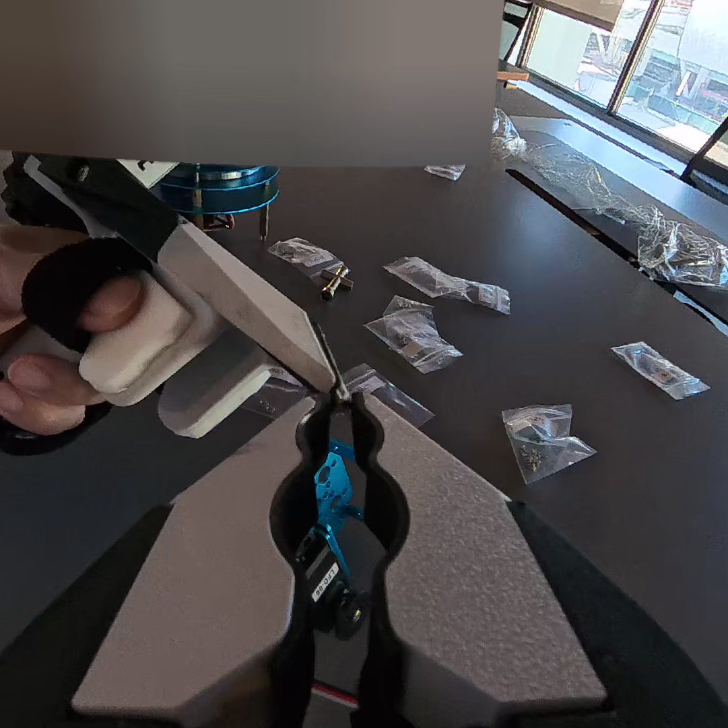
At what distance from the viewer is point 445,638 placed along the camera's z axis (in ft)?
0.220

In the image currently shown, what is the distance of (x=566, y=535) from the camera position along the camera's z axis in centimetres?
27.8

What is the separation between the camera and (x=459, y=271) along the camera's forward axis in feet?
1.628

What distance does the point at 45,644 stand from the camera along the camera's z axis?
0.065m

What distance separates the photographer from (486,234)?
0.568m

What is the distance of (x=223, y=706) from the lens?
0.059m

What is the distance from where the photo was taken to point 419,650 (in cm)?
6.5

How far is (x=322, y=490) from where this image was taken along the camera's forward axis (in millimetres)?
227
